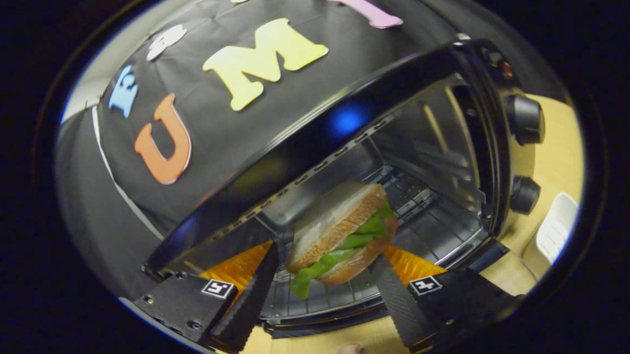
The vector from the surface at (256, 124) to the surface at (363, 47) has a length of 43 centimetres.
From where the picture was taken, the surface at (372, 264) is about 12 centimetres away.
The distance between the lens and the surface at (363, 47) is 40 centimetres.
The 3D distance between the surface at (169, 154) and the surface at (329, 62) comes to 65 centimetres.
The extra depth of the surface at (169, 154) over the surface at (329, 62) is 7 centimetres.
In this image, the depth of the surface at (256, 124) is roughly 47 centimetres.
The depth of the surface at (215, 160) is 50 centimetres.
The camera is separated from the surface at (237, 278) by 9 centimetres.
